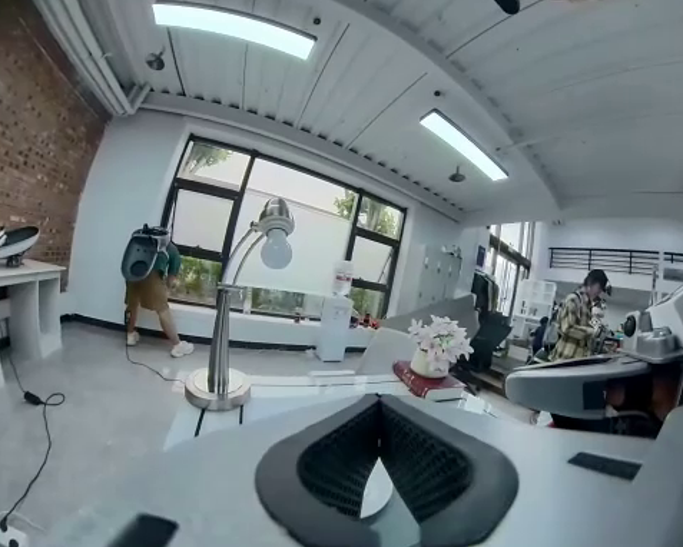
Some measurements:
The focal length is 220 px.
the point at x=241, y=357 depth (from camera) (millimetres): 2354
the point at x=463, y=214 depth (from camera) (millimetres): 3869
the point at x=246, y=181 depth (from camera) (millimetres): 2833
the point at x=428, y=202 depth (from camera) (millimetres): 3522
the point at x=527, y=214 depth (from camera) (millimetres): 2648
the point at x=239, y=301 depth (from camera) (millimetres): 2857
